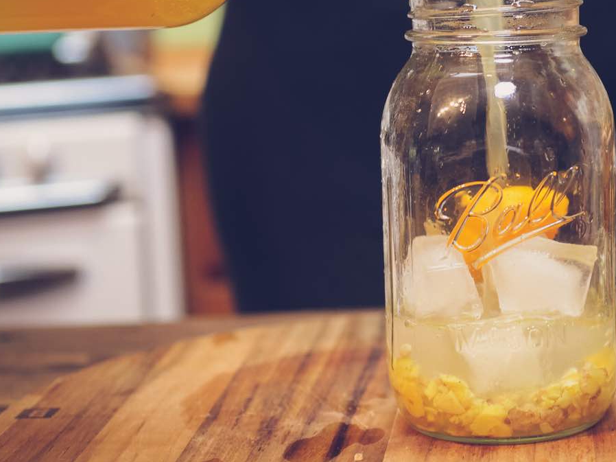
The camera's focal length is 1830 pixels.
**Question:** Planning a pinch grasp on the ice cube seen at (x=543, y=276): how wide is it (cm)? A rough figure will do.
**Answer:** 4 cm

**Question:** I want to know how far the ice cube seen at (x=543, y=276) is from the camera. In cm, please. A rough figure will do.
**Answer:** 71 cm

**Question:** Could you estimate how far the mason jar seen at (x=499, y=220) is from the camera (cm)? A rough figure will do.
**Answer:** 71 cm

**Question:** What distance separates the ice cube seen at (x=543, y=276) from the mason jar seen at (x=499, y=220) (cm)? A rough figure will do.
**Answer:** 3 cm

